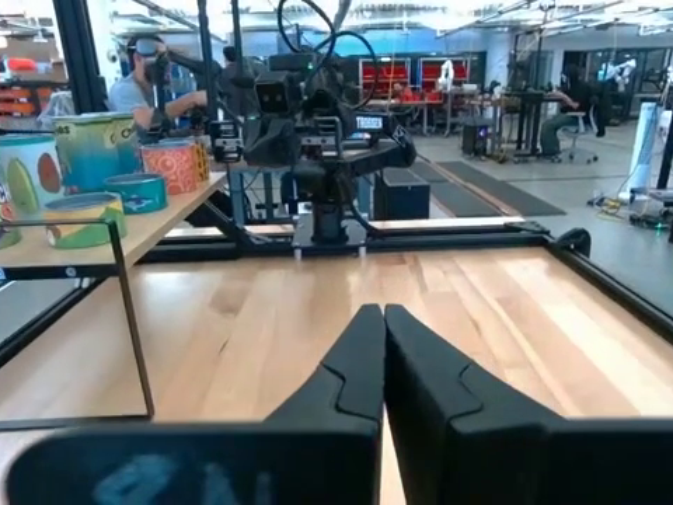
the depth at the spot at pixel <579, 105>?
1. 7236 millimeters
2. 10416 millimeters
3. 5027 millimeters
3.
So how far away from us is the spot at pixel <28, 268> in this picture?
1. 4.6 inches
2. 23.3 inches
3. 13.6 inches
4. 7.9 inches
3.
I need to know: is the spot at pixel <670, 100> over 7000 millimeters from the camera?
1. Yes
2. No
2.
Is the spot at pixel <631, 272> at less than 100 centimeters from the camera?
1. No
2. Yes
1.
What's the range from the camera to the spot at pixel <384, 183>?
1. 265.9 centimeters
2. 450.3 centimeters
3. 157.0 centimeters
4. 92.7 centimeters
1.
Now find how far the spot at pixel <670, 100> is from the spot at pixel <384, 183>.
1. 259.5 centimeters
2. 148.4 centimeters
1.
